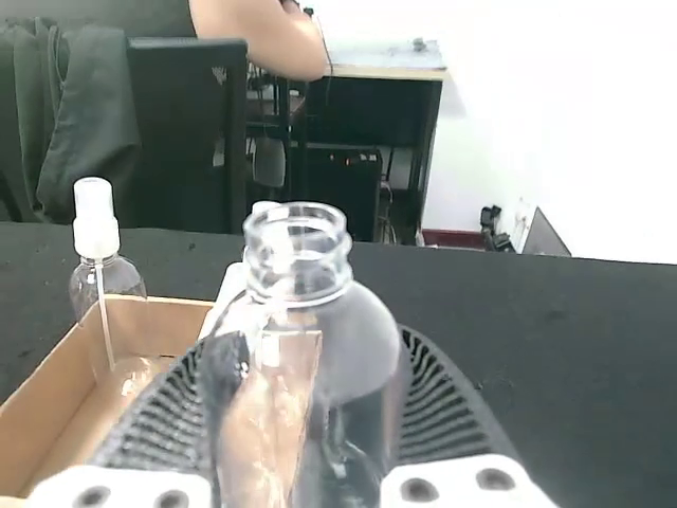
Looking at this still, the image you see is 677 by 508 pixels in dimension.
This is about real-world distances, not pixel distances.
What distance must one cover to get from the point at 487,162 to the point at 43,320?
1.545 metres

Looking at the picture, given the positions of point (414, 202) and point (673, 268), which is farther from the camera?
point (414, 202)

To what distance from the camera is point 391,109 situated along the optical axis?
1654mm

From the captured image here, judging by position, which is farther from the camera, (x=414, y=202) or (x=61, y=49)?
(x=414, y=202)

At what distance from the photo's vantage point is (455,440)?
87mm

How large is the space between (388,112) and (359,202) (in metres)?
0.328

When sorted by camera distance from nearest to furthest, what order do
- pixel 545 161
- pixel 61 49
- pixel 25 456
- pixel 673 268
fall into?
pixel 25 456
pixel 673 268
pixel 61 49
pixel 545 161

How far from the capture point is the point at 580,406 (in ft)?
1.003

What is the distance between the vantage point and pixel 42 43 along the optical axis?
1.949 feet

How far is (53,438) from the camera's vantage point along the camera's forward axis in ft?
0.918

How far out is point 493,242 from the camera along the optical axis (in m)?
1.599

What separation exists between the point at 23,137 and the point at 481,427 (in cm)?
70.3

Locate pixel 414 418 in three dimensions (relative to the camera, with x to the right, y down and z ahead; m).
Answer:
(0.016, 0.033, 0.095)

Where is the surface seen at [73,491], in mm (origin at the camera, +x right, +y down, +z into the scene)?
(-39, 37, 73)

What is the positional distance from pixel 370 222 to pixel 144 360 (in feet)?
4.541

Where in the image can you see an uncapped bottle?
[302,276]

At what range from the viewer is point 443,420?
0.092 m

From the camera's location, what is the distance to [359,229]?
167.3cm
